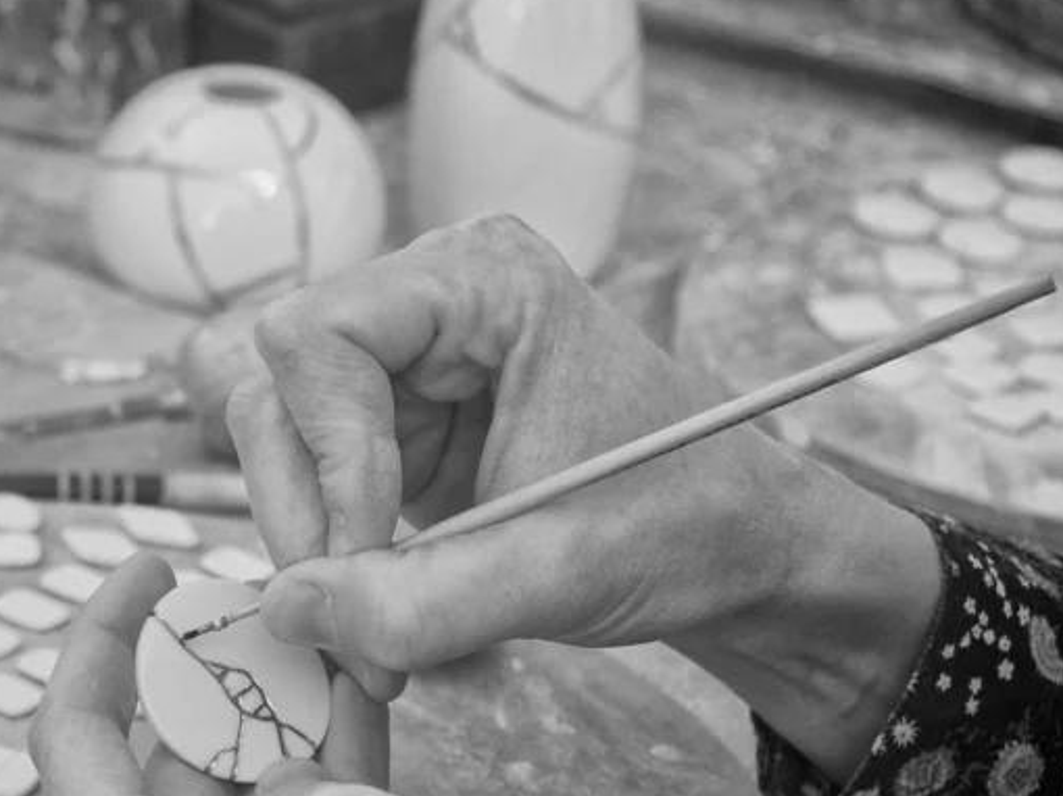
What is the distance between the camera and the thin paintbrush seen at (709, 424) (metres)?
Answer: 0.603 m
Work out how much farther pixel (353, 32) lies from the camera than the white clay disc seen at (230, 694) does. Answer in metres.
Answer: 0.421 m
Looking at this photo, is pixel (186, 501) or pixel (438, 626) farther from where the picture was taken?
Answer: Pixel (186, 501)
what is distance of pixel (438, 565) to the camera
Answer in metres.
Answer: 0.608 m
